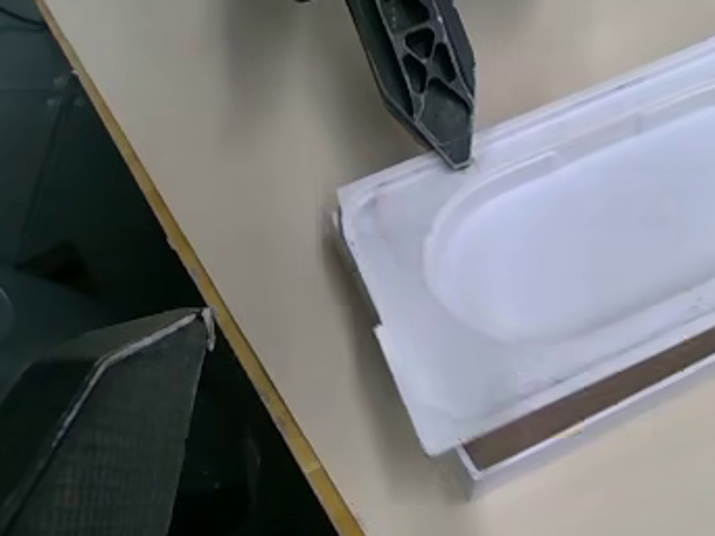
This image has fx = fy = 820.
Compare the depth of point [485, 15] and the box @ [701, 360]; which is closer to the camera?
box @ [701, 360]

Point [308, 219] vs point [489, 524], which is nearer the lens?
point [489, 524]

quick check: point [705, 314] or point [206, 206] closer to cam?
point [705, 314]

